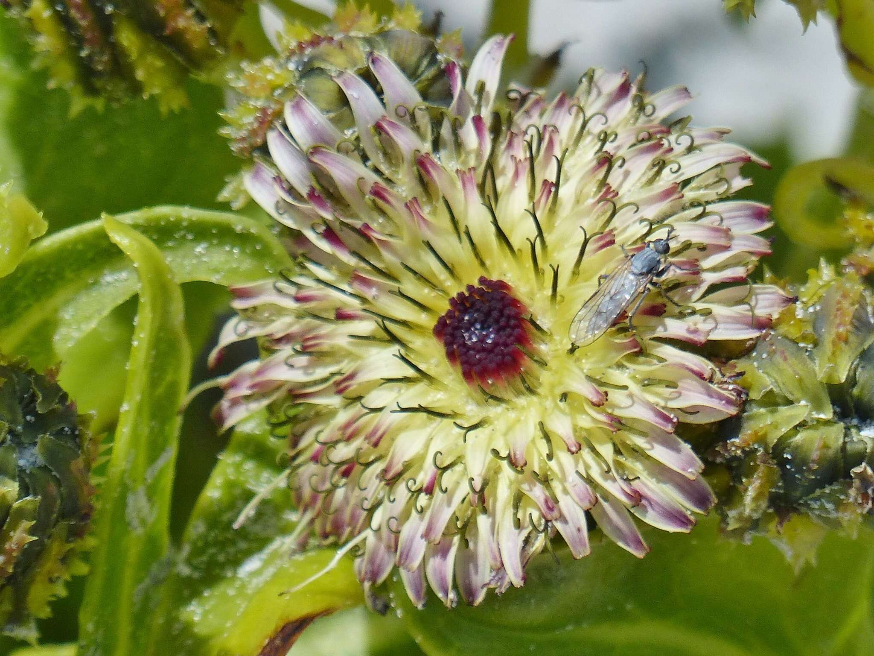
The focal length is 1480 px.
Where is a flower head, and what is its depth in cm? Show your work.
Pixel: (492, 316)
Edge pixels: (356, 569), (627, 75)
Size in pixels = √((627 − 356)² + (569 − 75)²) = 563 px
Physical size ≈ 3.1 cm
Distance = focal length × physical size ÷ size in pixels = 1480 × 3.1 ÷ 563 = 8.1 cm
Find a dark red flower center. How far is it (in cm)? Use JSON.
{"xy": [485, 332], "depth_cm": 8.0}
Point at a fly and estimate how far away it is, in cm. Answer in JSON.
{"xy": [620, 292], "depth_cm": 7.5}
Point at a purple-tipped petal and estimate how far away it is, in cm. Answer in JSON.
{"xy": [363, 111], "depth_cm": 8.1}
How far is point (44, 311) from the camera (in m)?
0.091
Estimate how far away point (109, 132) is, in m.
0.102
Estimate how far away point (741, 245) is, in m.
0.079
